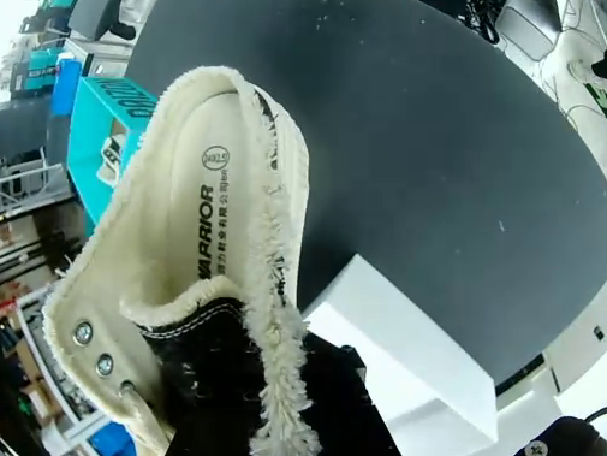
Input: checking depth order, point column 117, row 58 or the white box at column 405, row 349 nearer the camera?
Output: the white box at column 405, row 349
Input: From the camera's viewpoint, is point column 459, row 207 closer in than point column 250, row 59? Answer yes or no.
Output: yes
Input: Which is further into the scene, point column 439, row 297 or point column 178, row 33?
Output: point column 178, row 33
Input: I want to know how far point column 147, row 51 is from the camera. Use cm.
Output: 45.3 cm
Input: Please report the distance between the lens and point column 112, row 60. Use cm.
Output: 83.7 cm
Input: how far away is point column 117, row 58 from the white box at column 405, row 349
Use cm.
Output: 163.6 cm
